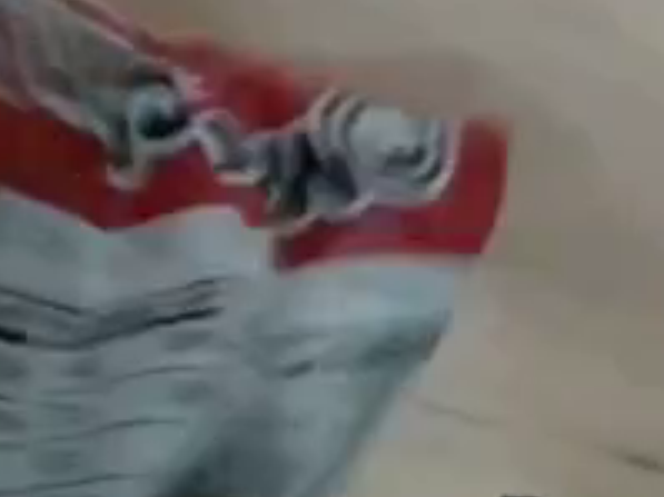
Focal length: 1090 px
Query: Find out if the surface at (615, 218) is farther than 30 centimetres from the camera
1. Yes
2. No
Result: 2. No
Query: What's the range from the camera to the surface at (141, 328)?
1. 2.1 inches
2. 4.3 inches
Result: 2. 4.3 inches
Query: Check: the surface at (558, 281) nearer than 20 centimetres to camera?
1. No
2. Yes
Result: 2. Yes
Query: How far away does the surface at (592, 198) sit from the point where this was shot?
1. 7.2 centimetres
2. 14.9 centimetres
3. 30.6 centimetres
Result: 2. 14.9 centimetres
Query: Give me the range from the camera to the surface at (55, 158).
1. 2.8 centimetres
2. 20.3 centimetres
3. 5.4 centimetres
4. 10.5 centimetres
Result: 4. 10.5 centimetres
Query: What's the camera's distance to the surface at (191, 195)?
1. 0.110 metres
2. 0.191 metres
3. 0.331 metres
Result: 1. 0.110 metres
